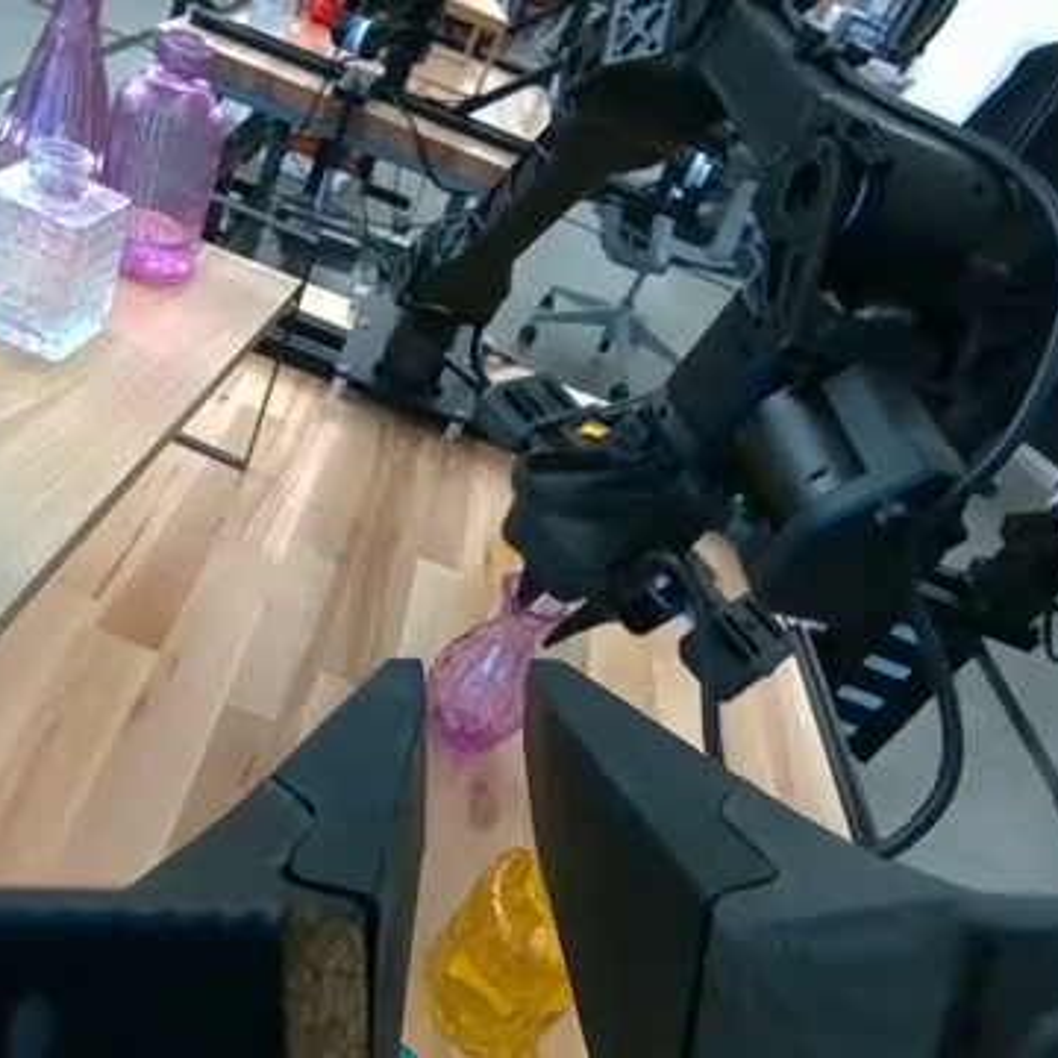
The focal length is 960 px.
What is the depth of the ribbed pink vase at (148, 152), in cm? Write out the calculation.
Real size ≈ 5.5 cm
Edges: (110, 147), (215, 161)
Apparent size = sqrt((215 - 110)^2 + (161 - 147)^2) = 106 px
Depth = focal length * real size / apparent size = 960 * 5.5 / 106 = 49.8 cm
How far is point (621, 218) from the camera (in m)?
2.941
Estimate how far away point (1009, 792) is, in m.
2.348
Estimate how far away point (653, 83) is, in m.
0.497
